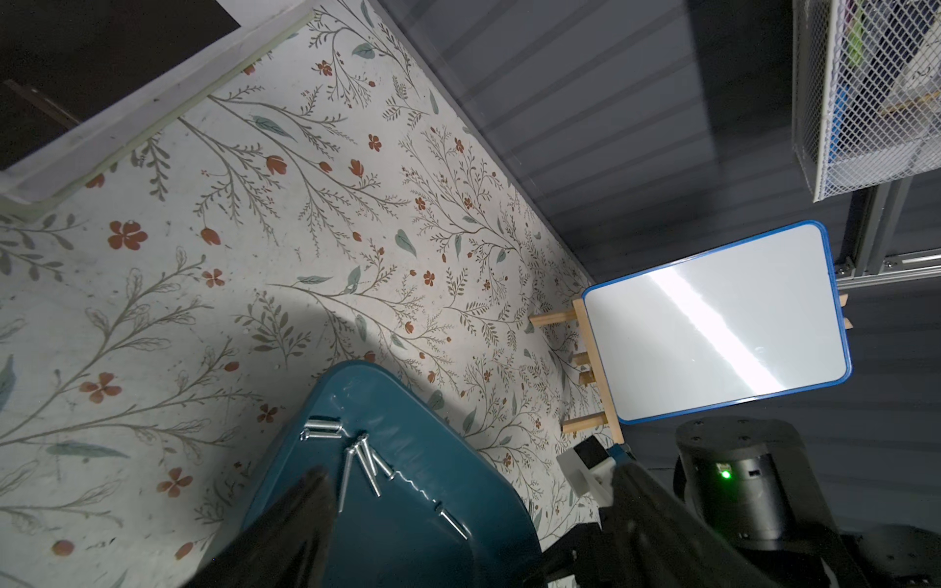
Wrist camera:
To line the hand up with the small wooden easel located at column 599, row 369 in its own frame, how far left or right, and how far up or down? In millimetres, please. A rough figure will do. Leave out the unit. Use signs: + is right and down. [188, 215]
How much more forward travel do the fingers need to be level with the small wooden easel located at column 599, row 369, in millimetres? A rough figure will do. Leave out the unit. 313
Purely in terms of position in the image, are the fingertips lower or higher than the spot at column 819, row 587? higher
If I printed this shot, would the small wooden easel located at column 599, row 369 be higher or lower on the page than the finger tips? higher
